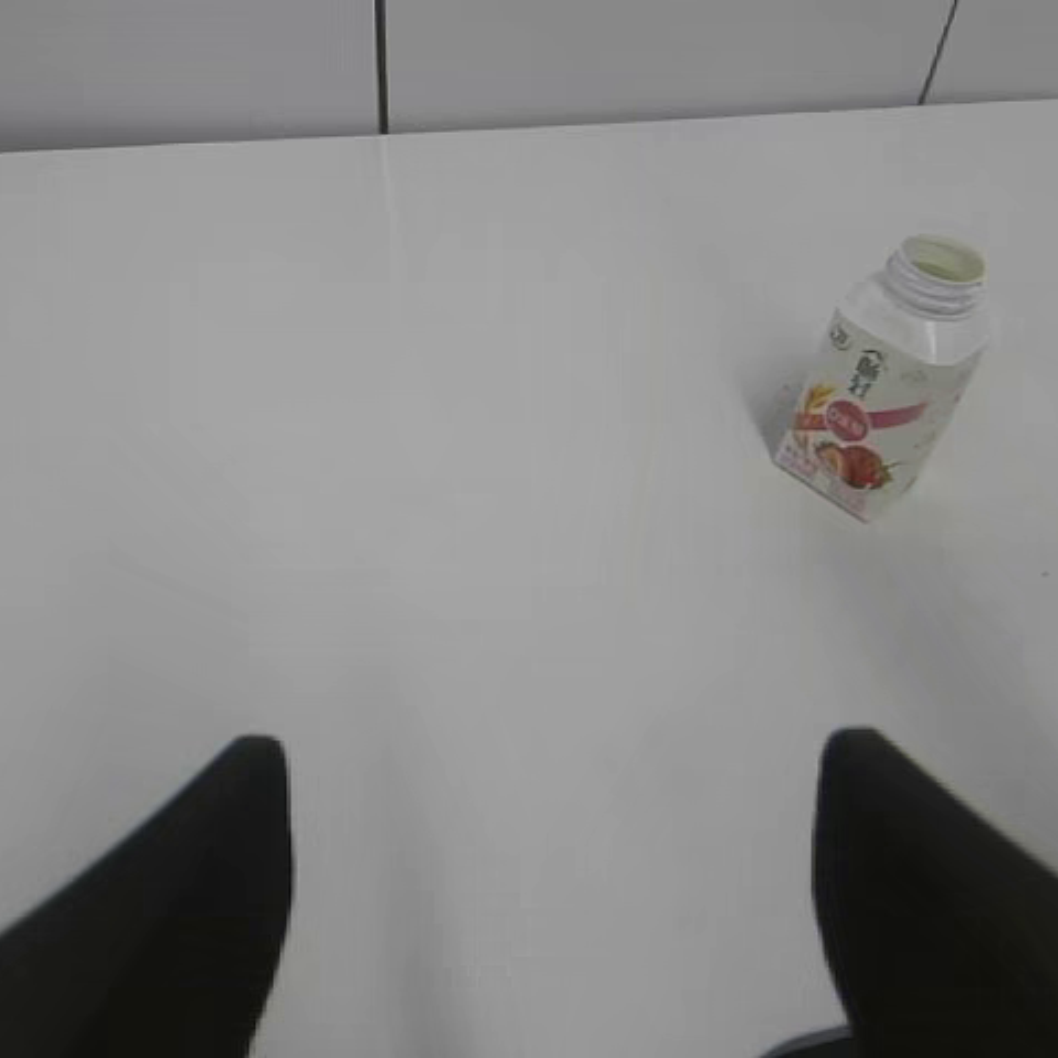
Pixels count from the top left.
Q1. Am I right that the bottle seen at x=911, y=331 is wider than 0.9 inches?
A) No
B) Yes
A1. B)

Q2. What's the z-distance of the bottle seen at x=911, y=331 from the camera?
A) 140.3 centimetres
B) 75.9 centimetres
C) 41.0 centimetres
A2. C)

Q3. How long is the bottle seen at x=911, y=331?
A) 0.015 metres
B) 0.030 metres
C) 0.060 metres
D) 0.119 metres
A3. D)

